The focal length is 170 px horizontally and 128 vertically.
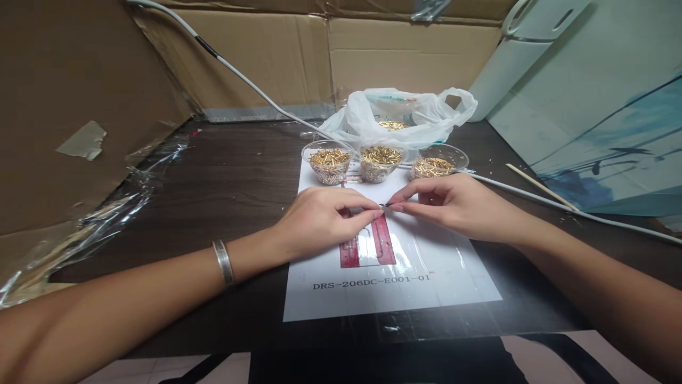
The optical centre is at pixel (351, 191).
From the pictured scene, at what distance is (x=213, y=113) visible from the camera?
31.8 centimetres

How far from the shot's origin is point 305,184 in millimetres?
247

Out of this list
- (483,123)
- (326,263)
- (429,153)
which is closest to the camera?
(326,263)

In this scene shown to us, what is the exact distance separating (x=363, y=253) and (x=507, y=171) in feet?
0.99

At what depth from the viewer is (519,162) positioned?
11.87 inches

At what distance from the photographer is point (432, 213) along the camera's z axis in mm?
156

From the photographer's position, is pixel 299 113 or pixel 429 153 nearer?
pixel 429 153

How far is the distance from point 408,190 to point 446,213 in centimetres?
4.7

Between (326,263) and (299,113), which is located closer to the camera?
(326,263)

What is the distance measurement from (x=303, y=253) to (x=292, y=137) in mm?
279

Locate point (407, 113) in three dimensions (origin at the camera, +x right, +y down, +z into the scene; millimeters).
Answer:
(121, -221, 359)

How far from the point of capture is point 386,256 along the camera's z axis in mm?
186

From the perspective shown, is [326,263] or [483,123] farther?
[483,123]

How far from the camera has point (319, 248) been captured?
14.8 cm

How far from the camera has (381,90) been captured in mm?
307

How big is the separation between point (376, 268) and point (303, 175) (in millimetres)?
191

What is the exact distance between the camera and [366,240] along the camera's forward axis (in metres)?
0.20

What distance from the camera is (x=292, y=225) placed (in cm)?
14.8

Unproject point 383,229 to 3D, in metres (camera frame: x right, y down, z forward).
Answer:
(0.041, 0.062, 0.206)

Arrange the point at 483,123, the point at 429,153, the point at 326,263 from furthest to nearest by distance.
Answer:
1. the point at 483,123
2. the point at 429,153
3. the point at 326,263

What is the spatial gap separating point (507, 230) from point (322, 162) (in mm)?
205

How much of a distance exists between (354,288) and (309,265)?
0.06 metres

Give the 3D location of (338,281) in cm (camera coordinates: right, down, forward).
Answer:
(-1.3, 12.0, 16.9)
